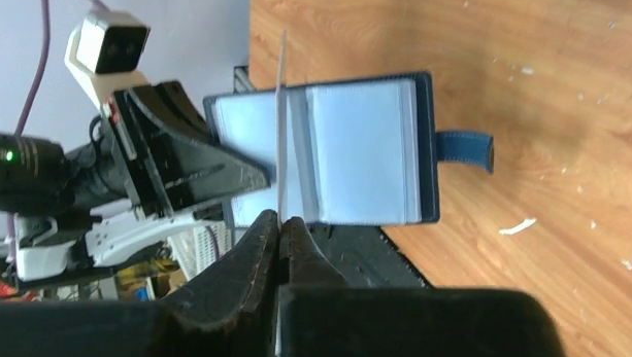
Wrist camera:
> How far is the spot at column 473, row 172 from me, looking through this camera? Answer in a sentence.
The distance between the lens and the spot at column 473, row 172 is 0.339 meters.
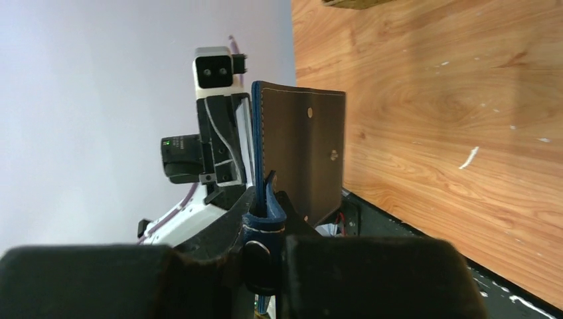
> How far is the spot at column 263, row 255 from me, looking through this camera? Answer in a sentence.
The distance between the lens and the spot at column 263, row 255 is 0.088 meters.
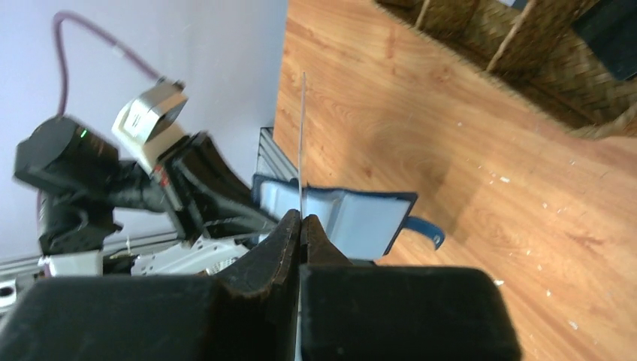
> How far is the spot at column 582, row 323 from me, looking through this camera? Answer in a sentence.
The distance between the lens and the spot at column 582, row 323 is 0.249 meters.
